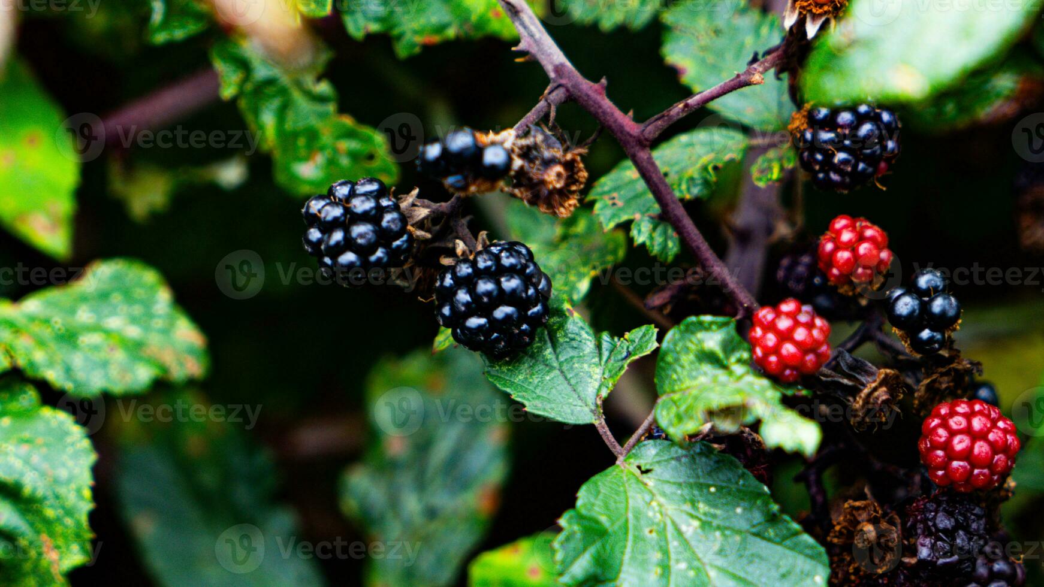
Q1. gripper aperture needed for the unripe red blackberry near <968, 445>, in cm?
A1. About 1.5 cm.

Q2. Could you tell me the width of the ripe black blackberry near <494, 299>, in cm?
A2. 1.7 cm wide.

Q3. Would a 2.8 cm slot accommodate the dried brown sepal near <547, 172> widthwise?
A3. yes

Q4. Camera-to-unripe red blackberry near <968, 445> range, in cm?
A4. 14.7 cm, roughly.

